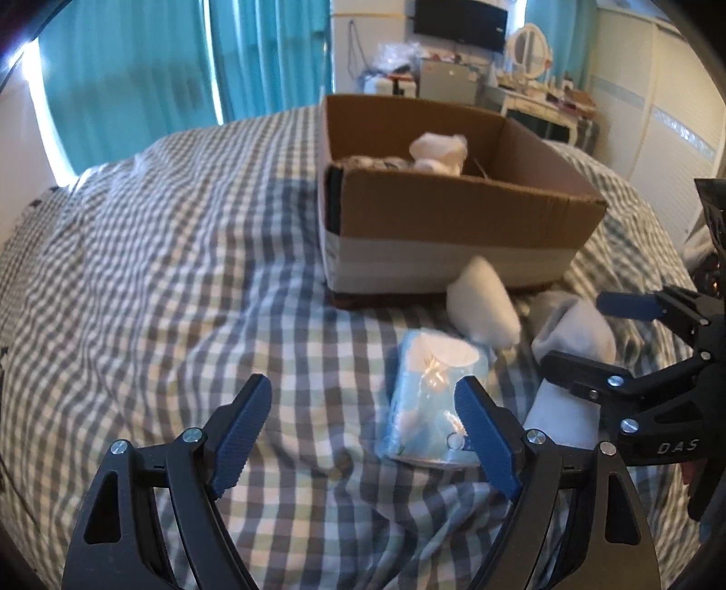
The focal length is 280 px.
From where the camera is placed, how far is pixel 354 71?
4.795 ft

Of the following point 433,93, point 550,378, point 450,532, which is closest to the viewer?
point 450,532

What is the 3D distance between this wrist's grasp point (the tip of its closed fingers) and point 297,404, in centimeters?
4.3

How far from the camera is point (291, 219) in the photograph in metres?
0.238

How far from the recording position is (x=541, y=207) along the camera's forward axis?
0.132 m

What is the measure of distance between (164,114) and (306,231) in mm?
1577

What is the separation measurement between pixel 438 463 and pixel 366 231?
123 millimetres

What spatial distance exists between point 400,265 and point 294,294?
0.262 ft

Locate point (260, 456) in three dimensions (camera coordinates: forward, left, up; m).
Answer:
(0.134, 0.056, -0.085)

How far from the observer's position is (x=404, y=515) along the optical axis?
0.108m

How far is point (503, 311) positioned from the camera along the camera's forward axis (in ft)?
0.475

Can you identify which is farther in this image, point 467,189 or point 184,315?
point 184,315

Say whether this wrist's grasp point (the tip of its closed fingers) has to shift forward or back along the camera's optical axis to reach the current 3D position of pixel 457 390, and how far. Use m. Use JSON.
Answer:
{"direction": "back", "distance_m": 0.019}

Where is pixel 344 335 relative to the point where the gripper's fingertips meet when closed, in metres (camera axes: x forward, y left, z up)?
(0.041, 0.010, 0.016)

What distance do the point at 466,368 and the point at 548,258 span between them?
0.112 metres

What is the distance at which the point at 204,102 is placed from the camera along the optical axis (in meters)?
1.335

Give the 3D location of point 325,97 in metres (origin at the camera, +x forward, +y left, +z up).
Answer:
(0.209, 0.033, 0.196)

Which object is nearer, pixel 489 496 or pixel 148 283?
pixel 489 496

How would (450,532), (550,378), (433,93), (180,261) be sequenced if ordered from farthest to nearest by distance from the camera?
(433,93) > (180,261) > (550,378) > (450,532)

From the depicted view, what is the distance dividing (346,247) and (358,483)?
123mm

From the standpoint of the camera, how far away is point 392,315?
0.185 metres

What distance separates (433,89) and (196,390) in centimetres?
189.0

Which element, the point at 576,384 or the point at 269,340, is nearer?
the point at 576,384

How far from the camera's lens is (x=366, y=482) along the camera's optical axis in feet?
0.385

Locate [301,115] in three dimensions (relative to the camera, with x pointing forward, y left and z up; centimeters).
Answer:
(39.6, 10.0, 32.8)

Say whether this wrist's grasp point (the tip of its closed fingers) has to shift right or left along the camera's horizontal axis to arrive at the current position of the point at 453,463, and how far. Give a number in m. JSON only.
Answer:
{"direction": "right", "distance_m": 0.046}

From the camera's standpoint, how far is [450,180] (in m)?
0.118
